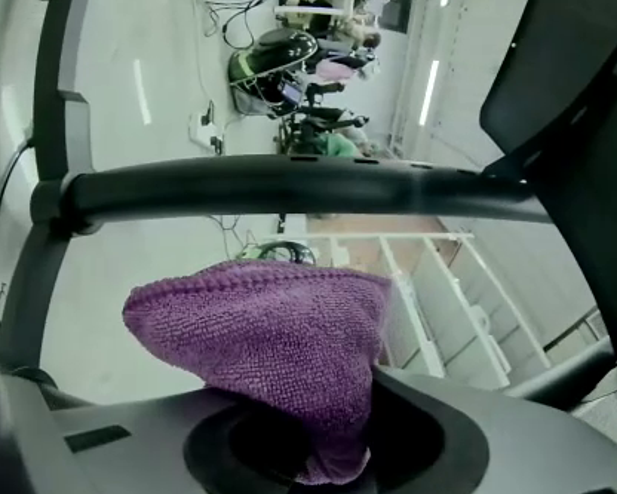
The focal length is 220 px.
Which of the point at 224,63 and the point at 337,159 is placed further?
the point at 224,63

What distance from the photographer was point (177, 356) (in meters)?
0.07

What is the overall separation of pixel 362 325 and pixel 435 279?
6.269 ft

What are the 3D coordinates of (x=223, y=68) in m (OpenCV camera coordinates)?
(-0.402, -0.785, 0.848)

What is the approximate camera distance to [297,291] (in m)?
0.09

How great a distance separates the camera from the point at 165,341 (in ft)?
0.23

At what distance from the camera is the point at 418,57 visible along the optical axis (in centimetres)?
368.9

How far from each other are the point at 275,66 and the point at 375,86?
5069 millimetres

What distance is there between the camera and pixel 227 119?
3.270 feet

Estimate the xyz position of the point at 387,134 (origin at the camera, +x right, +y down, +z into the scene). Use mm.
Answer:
(2029, -3034, 5390)

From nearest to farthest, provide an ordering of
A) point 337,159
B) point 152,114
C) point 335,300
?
point 335,300 → point 337,159 → point 152,114

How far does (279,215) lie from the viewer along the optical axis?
3146 mm

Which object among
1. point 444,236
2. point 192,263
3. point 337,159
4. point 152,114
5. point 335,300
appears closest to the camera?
point 335,300

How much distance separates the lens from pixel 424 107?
3.49 m

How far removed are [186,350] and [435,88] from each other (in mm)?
4954

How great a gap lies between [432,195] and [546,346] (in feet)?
9.52

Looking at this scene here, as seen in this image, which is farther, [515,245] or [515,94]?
[515,245]

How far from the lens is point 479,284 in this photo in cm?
162.3

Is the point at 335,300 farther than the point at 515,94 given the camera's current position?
No

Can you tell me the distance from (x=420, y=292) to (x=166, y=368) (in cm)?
208.0

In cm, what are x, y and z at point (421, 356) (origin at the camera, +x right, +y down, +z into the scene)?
(63.5, 63.5, 110.0)

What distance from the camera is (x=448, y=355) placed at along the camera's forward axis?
145.4cm

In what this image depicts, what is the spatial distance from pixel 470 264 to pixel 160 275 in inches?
87.85
